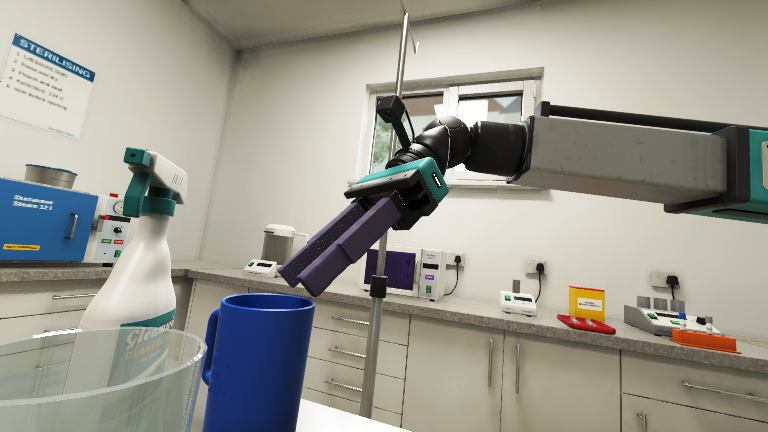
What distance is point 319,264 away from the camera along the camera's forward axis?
0.252 metres

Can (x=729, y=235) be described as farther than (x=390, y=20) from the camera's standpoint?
No

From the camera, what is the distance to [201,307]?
1.566 meters

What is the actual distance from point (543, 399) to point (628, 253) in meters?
0.896

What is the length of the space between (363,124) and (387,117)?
5.944 feet

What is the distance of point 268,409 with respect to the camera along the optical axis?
9.74 inches

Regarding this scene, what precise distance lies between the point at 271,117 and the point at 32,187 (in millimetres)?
1440

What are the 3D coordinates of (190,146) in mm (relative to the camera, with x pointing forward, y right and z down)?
(2174, -1467, -527)

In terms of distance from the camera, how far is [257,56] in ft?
8.015

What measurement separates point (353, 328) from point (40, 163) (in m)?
1.773

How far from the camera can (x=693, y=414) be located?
90.3 centimetres

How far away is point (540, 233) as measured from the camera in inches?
61.64

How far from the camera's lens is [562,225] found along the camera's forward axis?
5.051ft

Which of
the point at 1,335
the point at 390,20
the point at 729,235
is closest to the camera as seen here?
the point at 1,335

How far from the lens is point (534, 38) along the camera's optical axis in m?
1.747

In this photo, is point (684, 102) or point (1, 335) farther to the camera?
point (684, 102)

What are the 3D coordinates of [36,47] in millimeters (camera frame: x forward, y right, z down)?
(1407, -1704, -826)

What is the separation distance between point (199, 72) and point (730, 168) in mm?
2821

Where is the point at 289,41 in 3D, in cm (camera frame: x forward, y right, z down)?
(235.5, -77.6, -143.2)

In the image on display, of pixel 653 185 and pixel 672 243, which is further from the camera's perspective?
pixel 672 243

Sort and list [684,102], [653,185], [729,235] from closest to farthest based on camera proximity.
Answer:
[653,185] < [729,235] < [684,102]

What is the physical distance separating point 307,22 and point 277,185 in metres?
1.234

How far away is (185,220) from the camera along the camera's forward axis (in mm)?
2169
